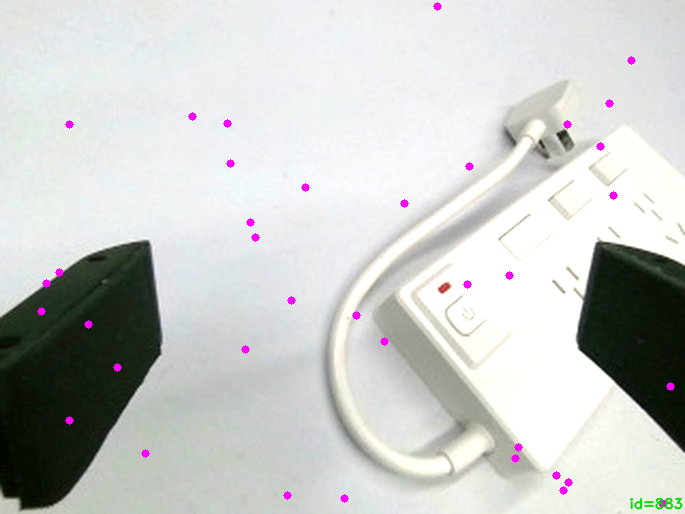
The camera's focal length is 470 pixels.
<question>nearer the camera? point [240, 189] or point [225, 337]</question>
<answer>Point [225, 337]</answer>
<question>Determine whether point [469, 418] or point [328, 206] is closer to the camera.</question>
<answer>Point [469, 418]</answer>
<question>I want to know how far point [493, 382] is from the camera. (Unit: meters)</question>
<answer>0.18 m</answer>
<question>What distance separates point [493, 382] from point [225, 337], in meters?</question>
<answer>0.10 m</answer>
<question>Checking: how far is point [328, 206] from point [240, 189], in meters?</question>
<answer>0.04 m</answer>
